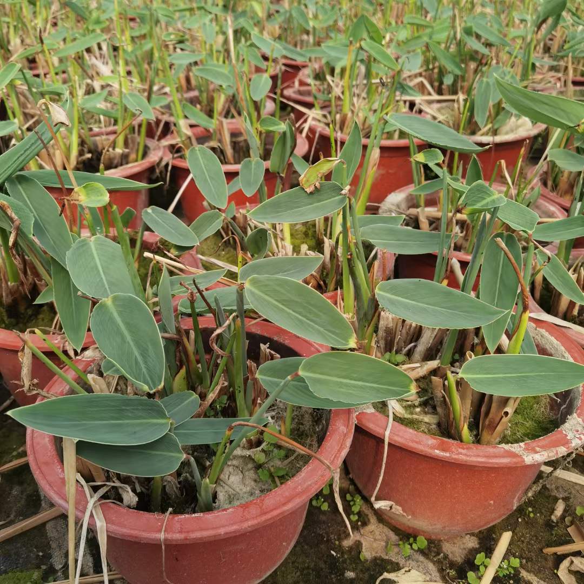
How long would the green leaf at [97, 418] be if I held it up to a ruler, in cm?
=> 15 cm
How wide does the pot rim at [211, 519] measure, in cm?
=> 31 cm
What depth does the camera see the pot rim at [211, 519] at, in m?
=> 0.79 m
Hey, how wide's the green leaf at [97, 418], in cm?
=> 4 cm
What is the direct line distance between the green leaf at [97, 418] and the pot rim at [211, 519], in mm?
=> 155 mm
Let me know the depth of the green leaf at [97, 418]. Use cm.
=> 74 cm
